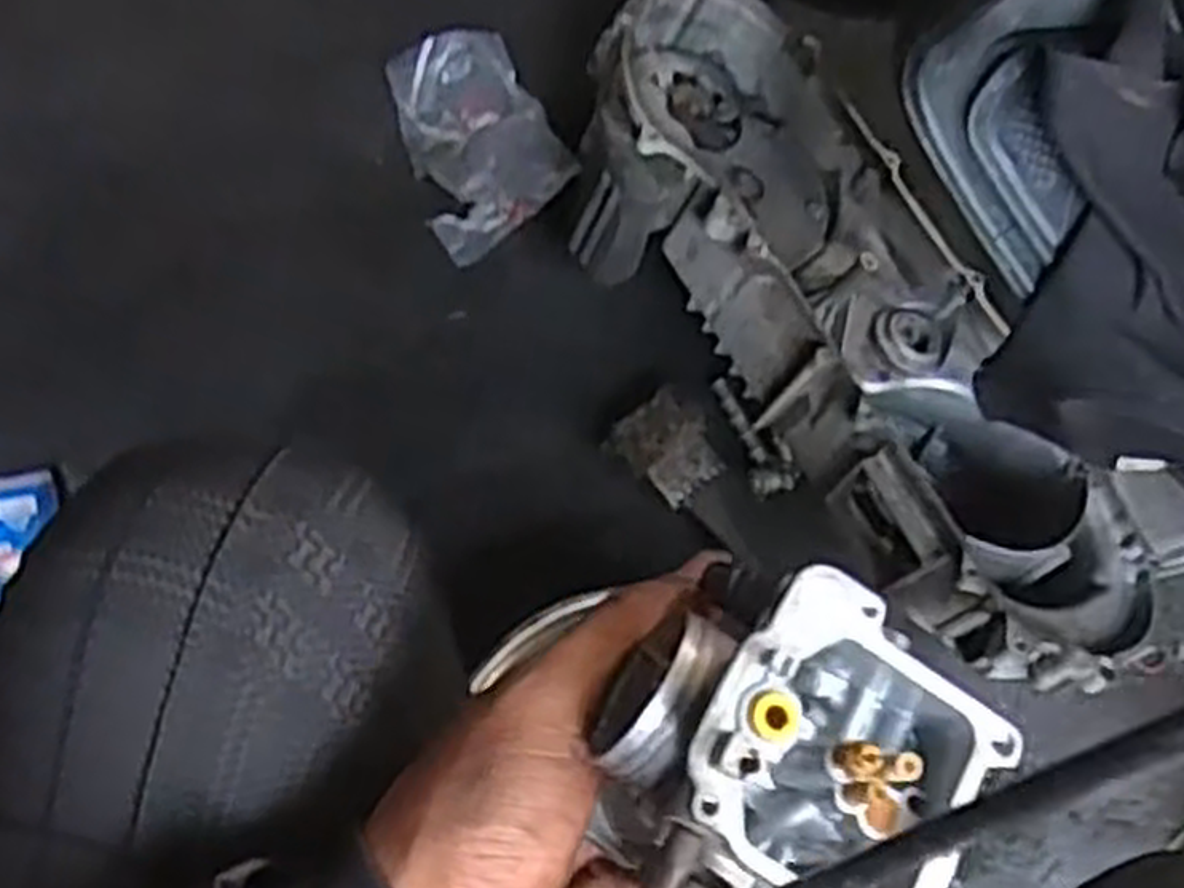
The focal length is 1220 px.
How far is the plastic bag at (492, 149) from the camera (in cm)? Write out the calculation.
Endpoints: (405, 49), (517, 230)
Actual size ≈ 14.1 cm
Apparent size = √((517 − 405)² + (230 − 49)²) = 213 px
Distance from the camera = focal length × actual size ÷ apparent size = 1220 × 14.1 ÷ 213 = 80.8 cm
